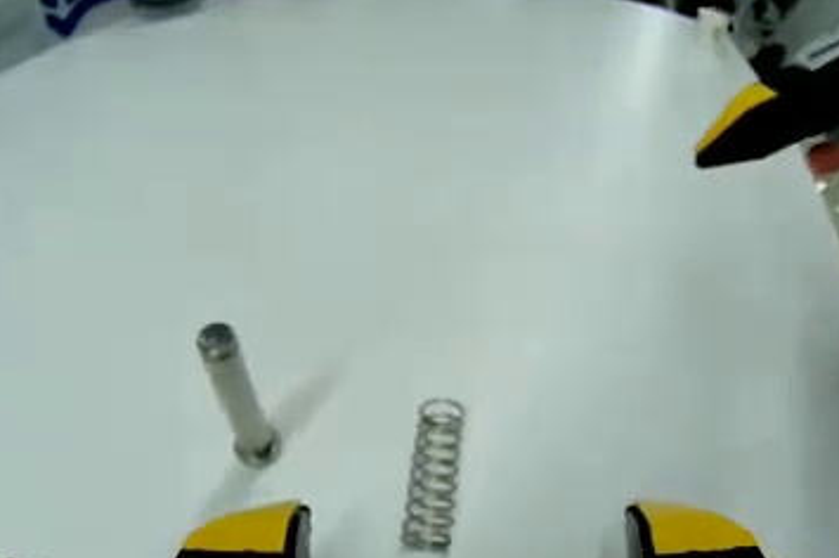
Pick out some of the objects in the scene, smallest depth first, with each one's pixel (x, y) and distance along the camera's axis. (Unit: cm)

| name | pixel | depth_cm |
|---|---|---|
| metal pin | [218, 348] | 11.9 |
| metal spring | [431, 502] | 14.8 |

